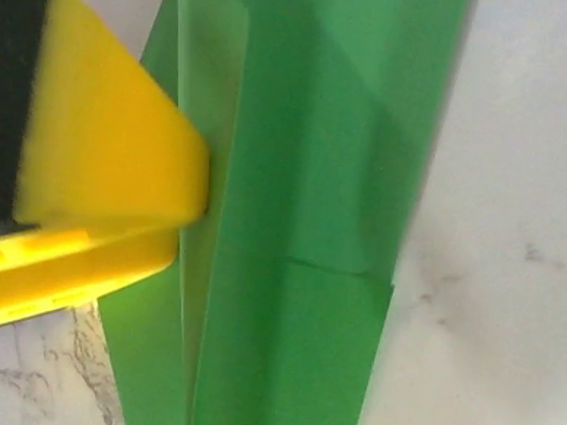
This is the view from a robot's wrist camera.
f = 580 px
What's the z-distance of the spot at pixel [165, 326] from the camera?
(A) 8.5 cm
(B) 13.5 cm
B
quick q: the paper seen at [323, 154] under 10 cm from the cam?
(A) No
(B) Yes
A
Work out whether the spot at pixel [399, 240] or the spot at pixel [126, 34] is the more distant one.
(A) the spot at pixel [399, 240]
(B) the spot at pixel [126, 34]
B
